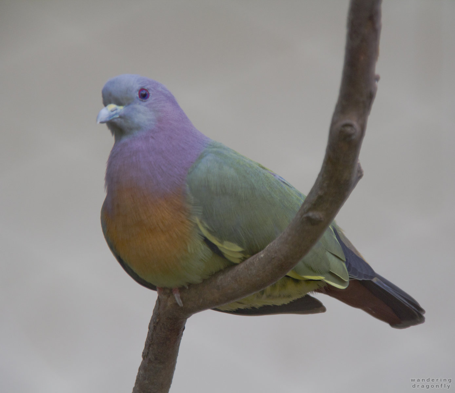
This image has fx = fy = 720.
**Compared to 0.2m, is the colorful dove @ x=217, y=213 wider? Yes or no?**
no

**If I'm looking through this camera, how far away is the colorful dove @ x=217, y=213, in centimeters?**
45.5cm

